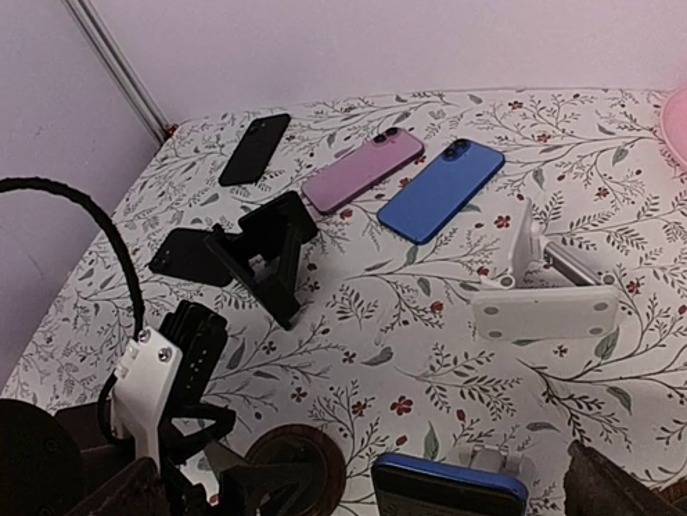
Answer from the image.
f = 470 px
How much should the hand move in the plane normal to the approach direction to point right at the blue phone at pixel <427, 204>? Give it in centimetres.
7 centimetres right and 8 centimetres down

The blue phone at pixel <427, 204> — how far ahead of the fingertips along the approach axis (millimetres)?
388 millimetres

